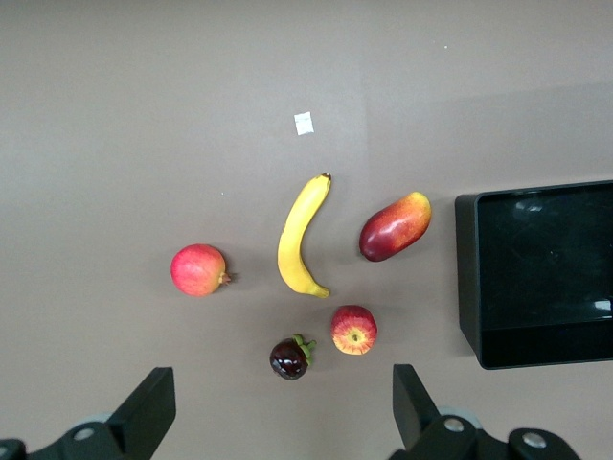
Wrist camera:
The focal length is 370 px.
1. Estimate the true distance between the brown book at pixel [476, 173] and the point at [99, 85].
I can't answer that: there isn't a brown book in the photo.
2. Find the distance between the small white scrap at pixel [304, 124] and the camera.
About 54.7 centimetres.
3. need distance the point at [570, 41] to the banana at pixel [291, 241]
48.1 centimetres
